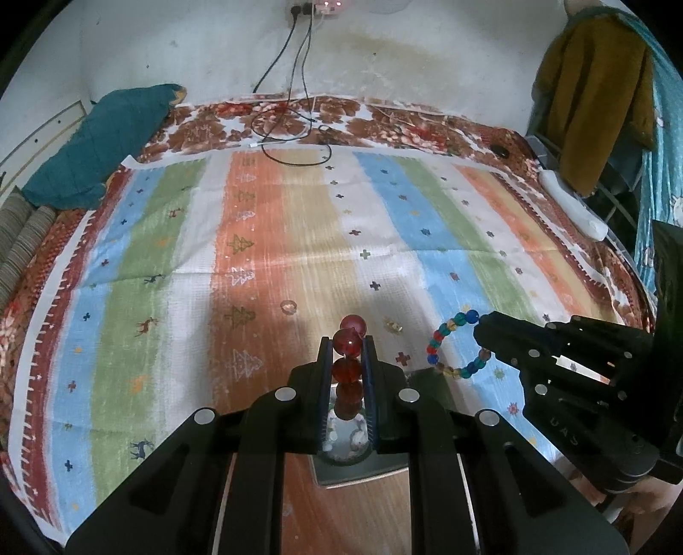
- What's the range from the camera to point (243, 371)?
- Around 26.2 cm.
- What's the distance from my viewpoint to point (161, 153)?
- Around 54.3 cm.
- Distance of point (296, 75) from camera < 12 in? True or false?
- False.
